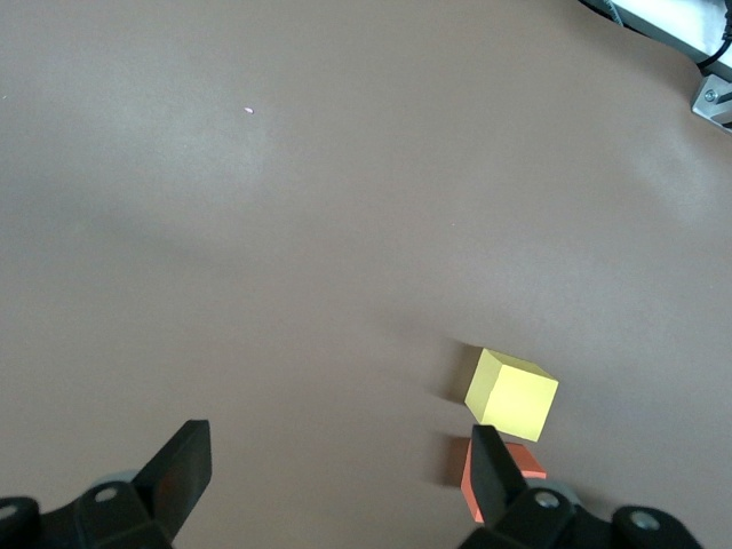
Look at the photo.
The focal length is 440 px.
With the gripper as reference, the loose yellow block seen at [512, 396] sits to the right.
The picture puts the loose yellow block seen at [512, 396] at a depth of 16.5 in.
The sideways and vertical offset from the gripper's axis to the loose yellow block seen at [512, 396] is 5.8 in right and 2.8 in down.
